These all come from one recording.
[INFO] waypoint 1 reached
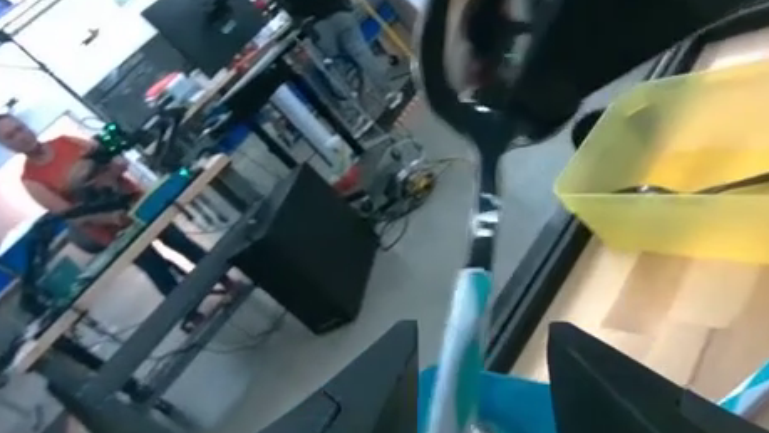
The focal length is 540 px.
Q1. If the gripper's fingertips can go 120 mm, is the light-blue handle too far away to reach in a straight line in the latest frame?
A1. Yes.

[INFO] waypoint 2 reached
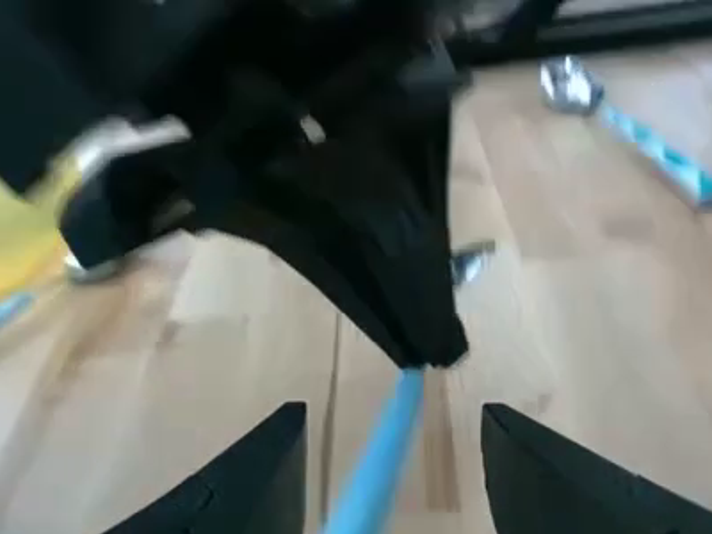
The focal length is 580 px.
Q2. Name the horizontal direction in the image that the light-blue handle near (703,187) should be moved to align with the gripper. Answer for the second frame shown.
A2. left

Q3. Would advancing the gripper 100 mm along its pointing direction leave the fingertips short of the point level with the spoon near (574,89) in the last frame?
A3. Yes.

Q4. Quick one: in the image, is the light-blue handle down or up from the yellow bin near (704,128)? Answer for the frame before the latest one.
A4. down

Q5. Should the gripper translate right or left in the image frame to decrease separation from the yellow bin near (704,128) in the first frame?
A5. right

